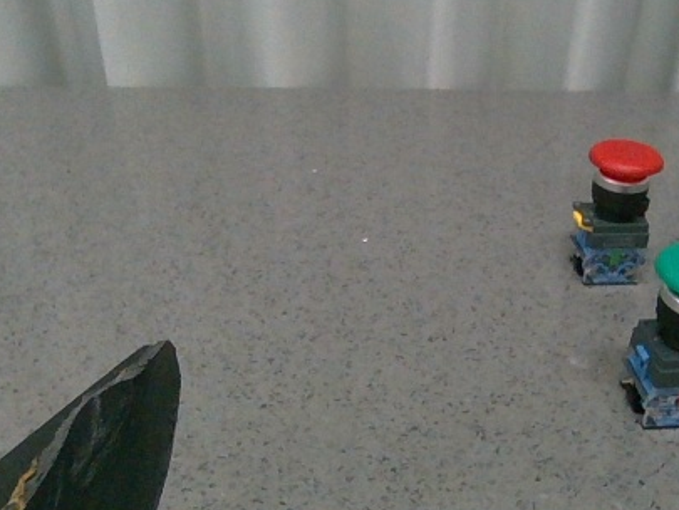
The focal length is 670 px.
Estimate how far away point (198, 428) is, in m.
0.285
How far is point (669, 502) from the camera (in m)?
0.254
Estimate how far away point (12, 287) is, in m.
0.373
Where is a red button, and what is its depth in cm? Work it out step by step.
Position in the image: (626, 160)
Opposite edges: (590, 161), (663, 161)
Size in pixels = 663 − 590 = 73 px
Physical size ≈ 3.6 cm
Depth = focal length × physical size / size in pixels = 670 × 3.6 / 73 = 33.0 cm
